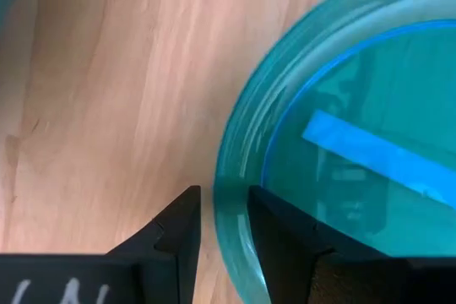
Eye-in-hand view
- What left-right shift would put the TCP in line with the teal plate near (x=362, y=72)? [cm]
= right: 5.0
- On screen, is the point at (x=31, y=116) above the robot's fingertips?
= yes
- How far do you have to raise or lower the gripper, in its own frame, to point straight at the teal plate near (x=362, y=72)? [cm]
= up: 5.0
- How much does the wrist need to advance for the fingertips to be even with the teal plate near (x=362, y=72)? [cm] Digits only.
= 0.8
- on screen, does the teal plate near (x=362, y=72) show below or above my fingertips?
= above
